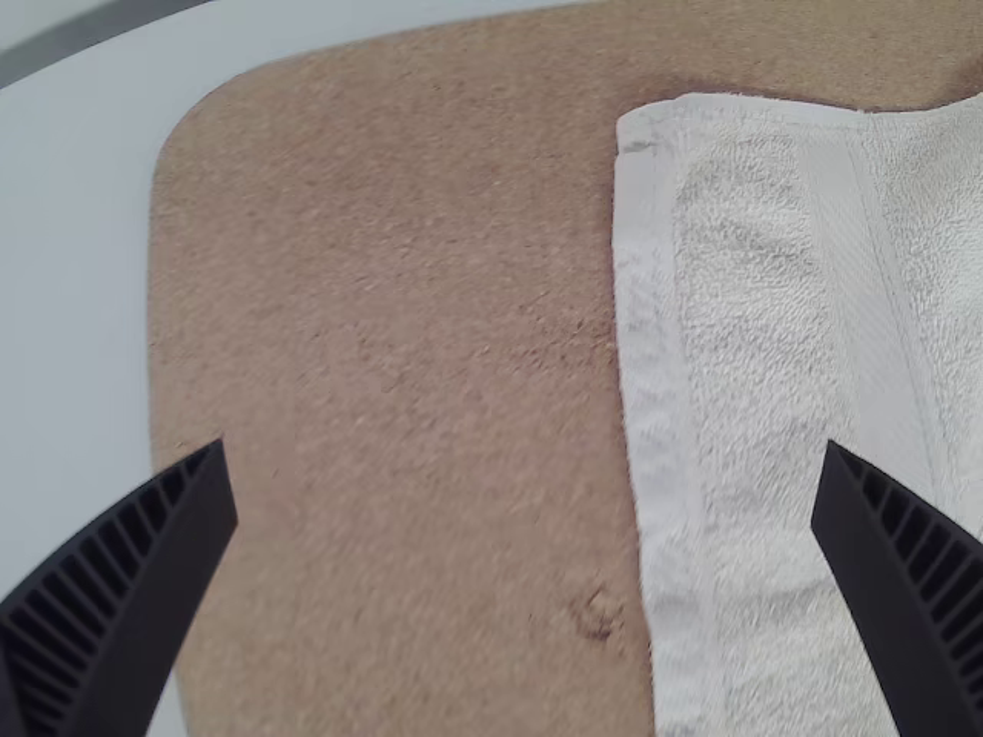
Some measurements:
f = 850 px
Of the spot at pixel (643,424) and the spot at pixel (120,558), the spot at pixel (643,424) is lower.
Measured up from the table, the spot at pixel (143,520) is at twelve centimetres.
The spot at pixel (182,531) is eleven centimetres above the table.
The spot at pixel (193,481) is eleven centimetres above the table.
